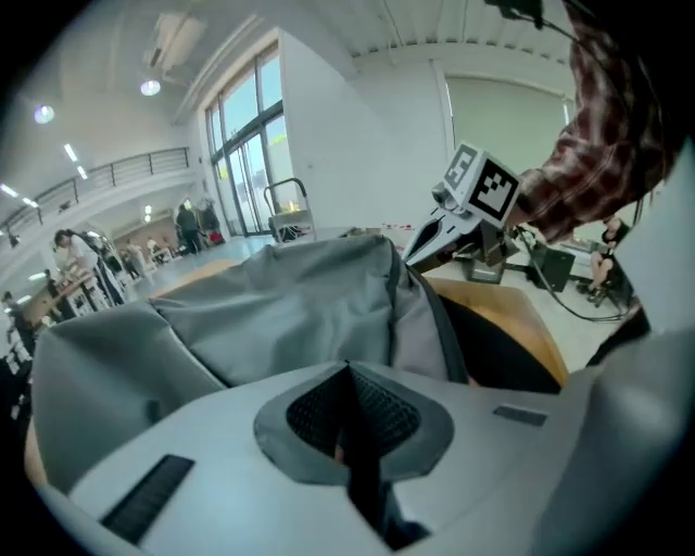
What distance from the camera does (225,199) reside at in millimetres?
3976

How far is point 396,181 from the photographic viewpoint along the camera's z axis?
6.341 ft

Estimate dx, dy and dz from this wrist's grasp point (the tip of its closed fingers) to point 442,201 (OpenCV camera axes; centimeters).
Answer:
(12.2, -15.9, 7.8)

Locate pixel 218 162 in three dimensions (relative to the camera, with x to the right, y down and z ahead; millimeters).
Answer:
(-3683, -3438, 3424)

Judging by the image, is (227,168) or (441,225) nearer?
(441,225)

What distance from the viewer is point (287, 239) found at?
96.96 inches

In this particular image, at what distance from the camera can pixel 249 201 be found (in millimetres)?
3664

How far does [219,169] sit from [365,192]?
4630 mm

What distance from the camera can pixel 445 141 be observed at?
1430 millimetres

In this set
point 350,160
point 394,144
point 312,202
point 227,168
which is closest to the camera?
point 394,144

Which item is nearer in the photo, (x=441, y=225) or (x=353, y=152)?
(x=441, y=225)

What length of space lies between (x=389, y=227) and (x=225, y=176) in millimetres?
4853

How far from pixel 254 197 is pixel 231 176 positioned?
3.658 feet

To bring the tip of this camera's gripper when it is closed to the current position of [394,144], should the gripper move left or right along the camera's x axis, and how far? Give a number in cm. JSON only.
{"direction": "right", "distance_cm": 62.8}

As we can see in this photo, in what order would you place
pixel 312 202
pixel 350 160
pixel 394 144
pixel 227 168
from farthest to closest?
pixel 227 168 → pixel 312 202 → pixel 350 160 → pixel 394 144

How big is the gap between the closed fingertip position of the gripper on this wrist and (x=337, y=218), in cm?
269.6

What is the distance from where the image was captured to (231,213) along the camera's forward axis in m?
4.139

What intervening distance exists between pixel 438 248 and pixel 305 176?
2918mm

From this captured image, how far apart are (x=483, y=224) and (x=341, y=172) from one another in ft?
8.385

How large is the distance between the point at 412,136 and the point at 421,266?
232.7 cm

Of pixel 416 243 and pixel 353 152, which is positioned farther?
pixel 353 152

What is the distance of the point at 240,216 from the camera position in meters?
4.021

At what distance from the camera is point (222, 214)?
418.1 cm

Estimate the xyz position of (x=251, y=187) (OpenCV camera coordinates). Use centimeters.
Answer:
(-234.3, -232.1, 343.3)

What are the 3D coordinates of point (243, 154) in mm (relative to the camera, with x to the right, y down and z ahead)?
(-2496, -3091, 3048)

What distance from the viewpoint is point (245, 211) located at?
3880 millimetres
